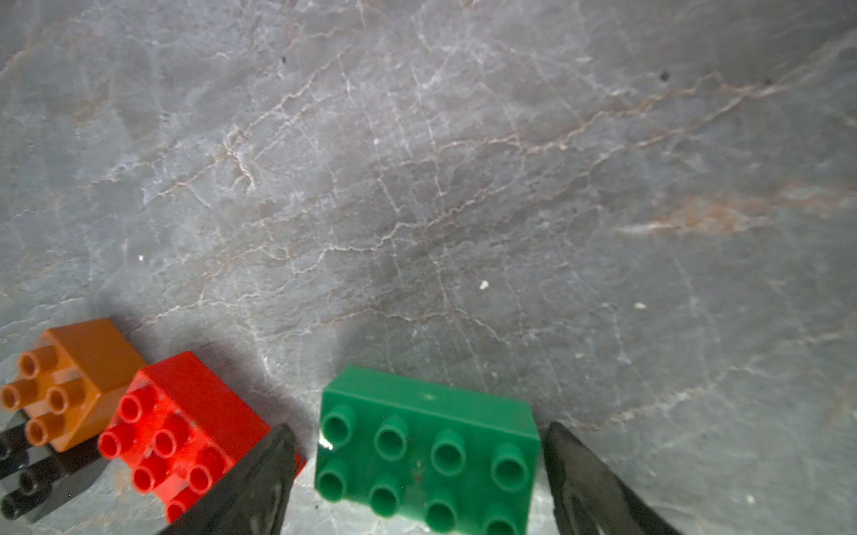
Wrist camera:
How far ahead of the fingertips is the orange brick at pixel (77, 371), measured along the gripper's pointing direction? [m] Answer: 0.017
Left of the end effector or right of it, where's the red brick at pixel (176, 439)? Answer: left
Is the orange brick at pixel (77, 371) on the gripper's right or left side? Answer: left
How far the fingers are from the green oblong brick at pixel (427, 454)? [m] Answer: 0.012
